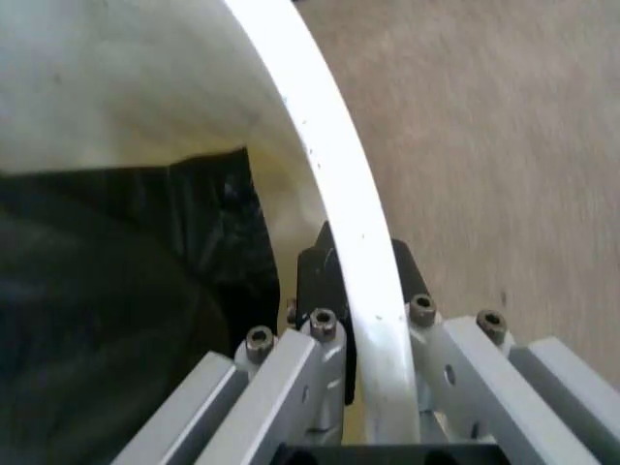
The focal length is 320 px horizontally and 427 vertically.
1. Camera-to-spot at pixel [378, 80] range? Give it in inches. Round it. Say it as you would aloud.
Sixteen inches
2. distance camera the spot at pixel [382, 44]
Give it in inches. Round it. Say it as you would aloud.
Sixteen inches
3. Camera distance of the spot at pixel [547, 90]? Give it in inches. Round it. Say it as you would aloud.
Fifteen inches
4. Work out how far the spot at pixel [603, 290] is from the camera's viewpoint. Give it in inches. Round it. Say it as you would aloud.
Fourteen inches
5. Quick check: how far is the spot at pixel [382, 44] from the spot at pixel [603, 290]? Give it in inches. Round it. Say it as you would aloud.
Thirteen inches
6. Depth estimate for the spot at pixel [594, 306], please. Give it in inches. Round it. Say it as you would aloud.
Fourteen inches
7. What's the depth to the spot at pixel [611, 83]? Give it in inches. Round it. Say it as you would aloud.
Fourteen inches
